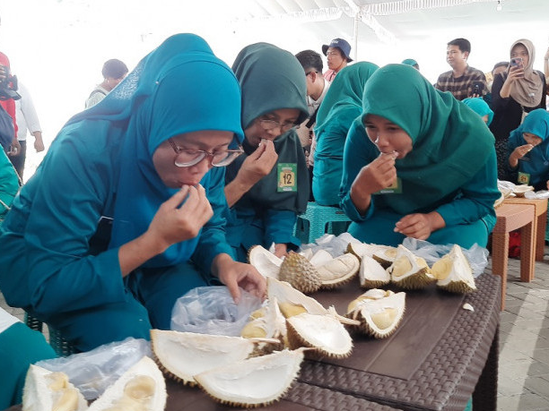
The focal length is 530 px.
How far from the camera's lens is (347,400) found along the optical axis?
31.3 inches

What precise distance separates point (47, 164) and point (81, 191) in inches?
4.8

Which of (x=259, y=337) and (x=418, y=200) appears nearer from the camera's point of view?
(x=259, y=337)

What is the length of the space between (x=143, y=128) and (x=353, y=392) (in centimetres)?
82

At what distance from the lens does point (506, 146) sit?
15.7ft

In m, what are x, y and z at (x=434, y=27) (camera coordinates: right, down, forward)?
(2.48, -2.76, 8.29)

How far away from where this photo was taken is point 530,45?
5.02 m

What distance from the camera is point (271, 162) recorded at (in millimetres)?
1994

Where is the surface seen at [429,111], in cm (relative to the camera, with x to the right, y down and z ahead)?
(60, -37, 208)

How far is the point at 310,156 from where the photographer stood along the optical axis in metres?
3.82

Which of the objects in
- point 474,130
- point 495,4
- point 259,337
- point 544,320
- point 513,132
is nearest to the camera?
point 259,337

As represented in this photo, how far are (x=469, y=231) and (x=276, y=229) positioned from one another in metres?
0.77

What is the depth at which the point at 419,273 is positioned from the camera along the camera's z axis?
1337mm

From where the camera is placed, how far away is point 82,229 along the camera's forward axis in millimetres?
1237

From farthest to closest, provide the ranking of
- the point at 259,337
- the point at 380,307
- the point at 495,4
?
1. the point at 495,4
2. the point at 380,307
3. the point at 259,337

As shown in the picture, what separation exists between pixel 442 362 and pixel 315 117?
3115 millimetres

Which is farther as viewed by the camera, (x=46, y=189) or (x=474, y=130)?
(x=474, y=130)

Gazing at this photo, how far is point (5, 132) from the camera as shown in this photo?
3373mm

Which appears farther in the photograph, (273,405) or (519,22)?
(519,22)

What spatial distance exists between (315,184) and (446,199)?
1018mm

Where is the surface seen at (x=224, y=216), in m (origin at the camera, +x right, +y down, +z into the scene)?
(-0.19, 0.04, 2.00)

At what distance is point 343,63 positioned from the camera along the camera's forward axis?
466 centimetres

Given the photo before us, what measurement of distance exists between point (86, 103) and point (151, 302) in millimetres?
4284
